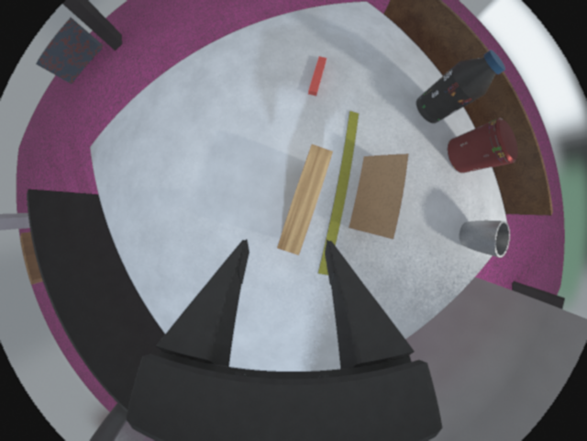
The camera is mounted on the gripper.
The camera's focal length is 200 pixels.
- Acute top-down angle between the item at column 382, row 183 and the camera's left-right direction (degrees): 76 degrees
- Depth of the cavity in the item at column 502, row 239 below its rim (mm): 80mm
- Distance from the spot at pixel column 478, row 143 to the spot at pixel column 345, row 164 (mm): 213mm
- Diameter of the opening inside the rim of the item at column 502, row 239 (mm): 51mm
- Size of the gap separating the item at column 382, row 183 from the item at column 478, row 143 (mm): 134mm
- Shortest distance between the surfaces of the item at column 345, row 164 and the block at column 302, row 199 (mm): 25mm
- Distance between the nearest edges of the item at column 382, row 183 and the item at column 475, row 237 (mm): 174mm
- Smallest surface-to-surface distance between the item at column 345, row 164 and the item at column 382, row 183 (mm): 13mm
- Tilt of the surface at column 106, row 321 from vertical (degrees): 0 degrees
